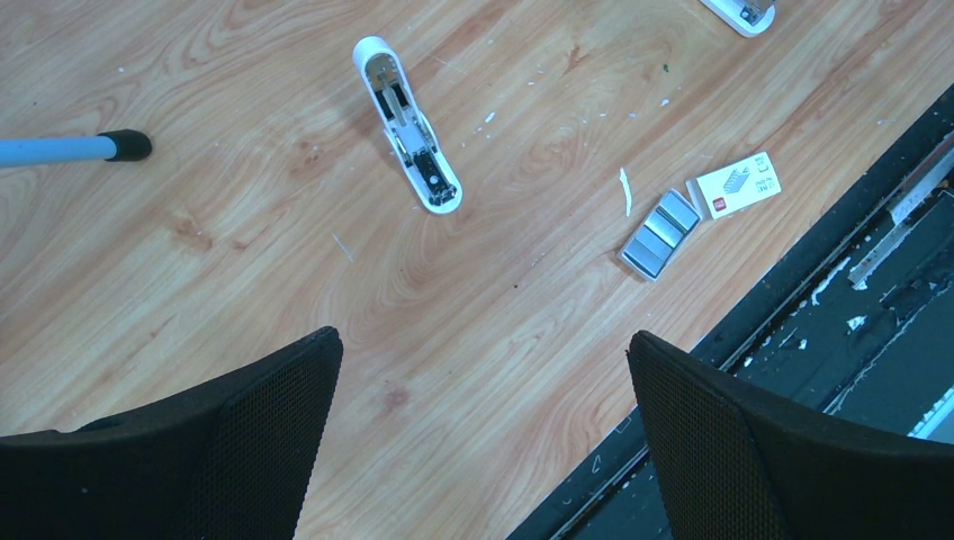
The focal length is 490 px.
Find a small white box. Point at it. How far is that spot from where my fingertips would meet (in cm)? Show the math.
Where the fingertips would meet: at (483, 335), depth: about 14.9 cm
Small white box: at (740, 185), depth: about 32.6 cm
Forward = object depth - fingertip depth = 32.6 - 14.9 = 17.7 cm
Right of the fingertips: about 17.3 cm
Down from the fingertips: about -7.9 cm
Distance = sqrt(forward^2 + right^2 + down^2) = sqrt(17.7^2 + 17.3^2 + (-7.9)^2) = 26.0 cm
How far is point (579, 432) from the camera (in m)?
0.323
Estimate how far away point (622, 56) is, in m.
0.343
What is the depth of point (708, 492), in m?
0.095
